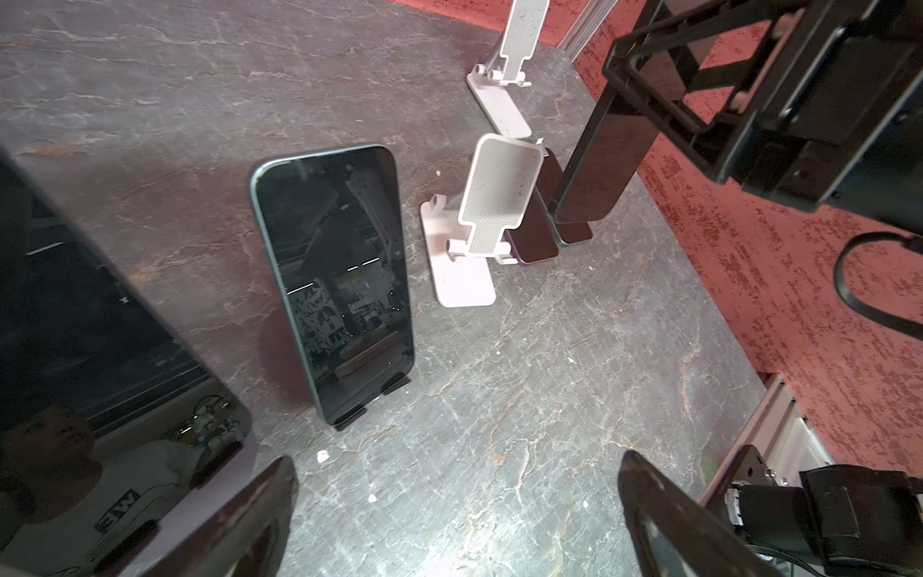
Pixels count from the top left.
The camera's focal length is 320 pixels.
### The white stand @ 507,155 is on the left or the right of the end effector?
Right

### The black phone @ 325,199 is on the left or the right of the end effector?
Left

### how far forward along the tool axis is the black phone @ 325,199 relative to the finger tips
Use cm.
8.6 cm

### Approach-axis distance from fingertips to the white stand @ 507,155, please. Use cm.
20.4 cm

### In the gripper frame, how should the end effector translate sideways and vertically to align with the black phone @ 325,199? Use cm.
Left by 6.0 cm; up by 5.4 cm

